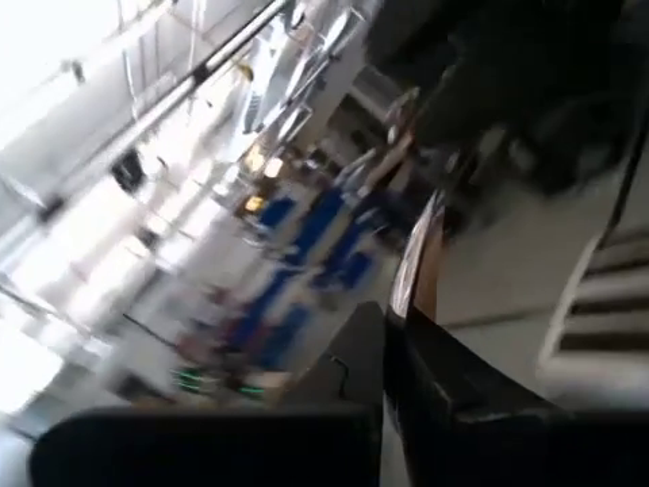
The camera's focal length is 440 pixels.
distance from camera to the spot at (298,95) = 17.6 feet
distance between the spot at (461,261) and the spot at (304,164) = 7.2 feet
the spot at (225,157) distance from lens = 17.3 feet
